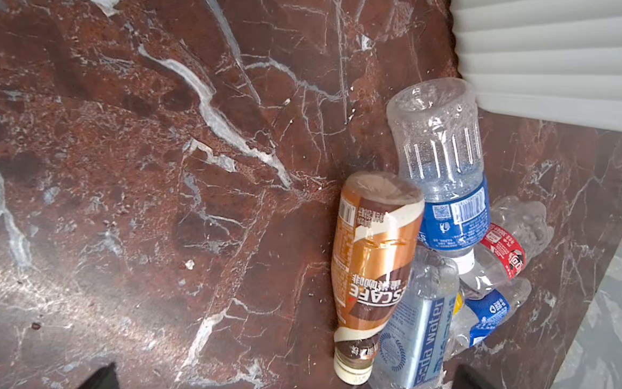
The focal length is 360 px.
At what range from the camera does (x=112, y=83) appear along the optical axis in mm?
180

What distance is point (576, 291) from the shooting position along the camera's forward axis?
2.221 ft

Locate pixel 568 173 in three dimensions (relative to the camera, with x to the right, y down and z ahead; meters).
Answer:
(0.367, -0.029, 0.545)

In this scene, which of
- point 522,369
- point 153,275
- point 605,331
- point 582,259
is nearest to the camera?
point 153,275

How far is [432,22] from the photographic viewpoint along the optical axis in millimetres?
309

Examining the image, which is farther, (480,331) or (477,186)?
(480,331)

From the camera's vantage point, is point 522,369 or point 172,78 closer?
point 172,78

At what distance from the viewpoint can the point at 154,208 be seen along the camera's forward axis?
207mm

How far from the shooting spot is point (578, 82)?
25.5cm

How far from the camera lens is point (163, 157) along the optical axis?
204 mm

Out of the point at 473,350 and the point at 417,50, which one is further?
the point at 473,350

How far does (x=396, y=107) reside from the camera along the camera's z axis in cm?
28.6

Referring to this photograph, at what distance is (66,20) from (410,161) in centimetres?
23.7

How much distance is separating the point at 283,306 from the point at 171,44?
19.1 cm

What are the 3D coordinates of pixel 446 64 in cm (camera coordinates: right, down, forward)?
(12.1, -11.0, 33.1)

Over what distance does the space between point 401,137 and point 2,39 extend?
0.812 feet

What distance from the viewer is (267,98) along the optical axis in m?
0.234

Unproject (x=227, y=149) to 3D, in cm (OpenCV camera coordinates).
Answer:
(-5.4, -2.7, 22.6)

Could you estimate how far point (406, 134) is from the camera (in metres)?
0.278

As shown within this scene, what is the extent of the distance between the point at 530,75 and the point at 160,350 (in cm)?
31.9

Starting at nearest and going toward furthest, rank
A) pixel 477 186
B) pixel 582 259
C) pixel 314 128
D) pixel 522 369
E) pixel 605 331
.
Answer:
pixel 314 128
pixel 477 186
pixel 522 369
pixel 582 259
pixel 605 331

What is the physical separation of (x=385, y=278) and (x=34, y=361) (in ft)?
0.706

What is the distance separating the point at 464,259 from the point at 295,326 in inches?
6.28
